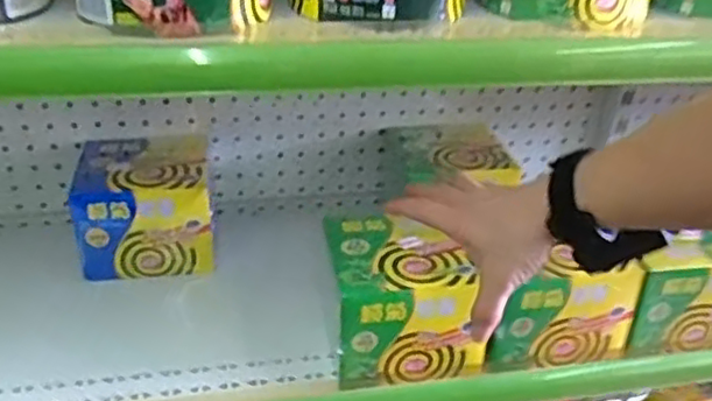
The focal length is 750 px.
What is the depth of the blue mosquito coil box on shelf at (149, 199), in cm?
81.8
